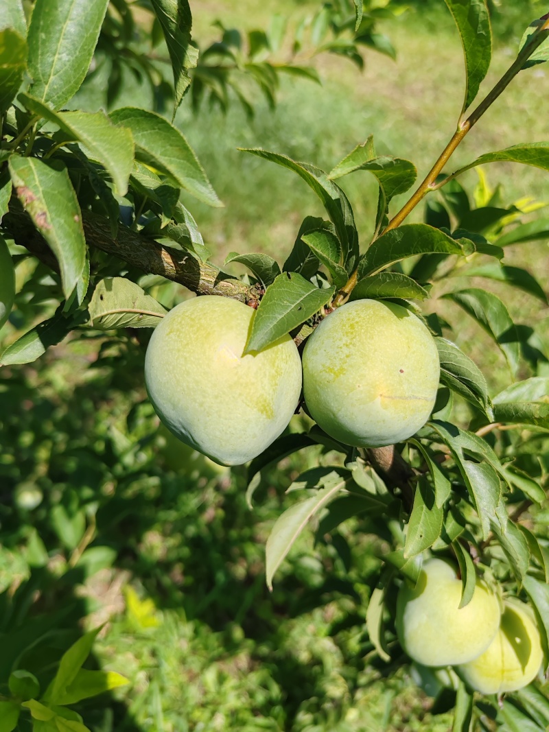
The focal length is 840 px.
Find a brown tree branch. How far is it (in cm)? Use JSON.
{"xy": [132, 253], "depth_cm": 32.3}
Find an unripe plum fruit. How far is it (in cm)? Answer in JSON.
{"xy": [221, 380], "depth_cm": 30.1}
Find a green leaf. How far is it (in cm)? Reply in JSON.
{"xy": [53, 214], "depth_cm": 26.3}
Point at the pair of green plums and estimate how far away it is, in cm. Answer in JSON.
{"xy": [265, 385], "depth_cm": 30.3}
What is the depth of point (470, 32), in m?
0.289
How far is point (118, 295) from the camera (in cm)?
32.1
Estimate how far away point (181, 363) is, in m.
0.306
